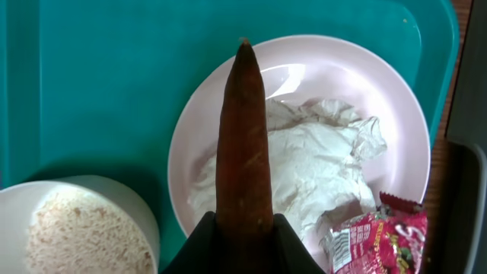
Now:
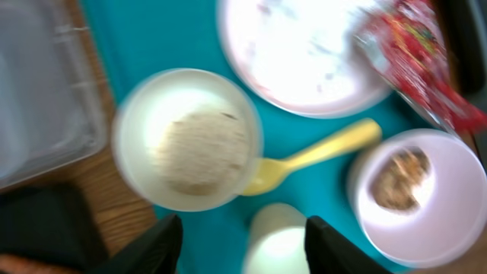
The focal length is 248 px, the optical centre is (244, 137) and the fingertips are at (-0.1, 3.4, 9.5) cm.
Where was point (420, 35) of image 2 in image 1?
[401, 254]
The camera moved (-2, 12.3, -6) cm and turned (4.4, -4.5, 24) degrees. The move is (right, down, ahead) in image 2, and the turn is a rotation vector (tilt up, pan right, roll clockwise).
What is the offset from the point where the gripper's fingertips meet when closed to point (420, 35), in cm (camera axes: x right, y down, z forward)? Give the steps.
In image 1: (401, 254)
Lens distortion: small
With the camera's turn undone = (401, 254) rotated by (-4.4, 4.5, -24) degrees = (477, 199)
Disparity in y = 199 - 35 = 164 px
Pixels from centre = 199 - 137 = 62 px
Depth = (focal length × move down - pixels from centre × move ahead) / disparity = (248 × 12.3 - 62 × (-6)) / 164 = (3050.4 - (-372)) / 164 = 3422.4 / 164 = 20.9 cm
Right of the camera ≈ 15.1 cm
Down from the camera ≈ -8.8 cm
From the fingertips = (right, down, depth) - fingertips = (15.1, -8.8, 20.9) - (-0.1, 3.4, 9.5) = (15.2, -12.2, 11.4) cm
Between the fingers? no
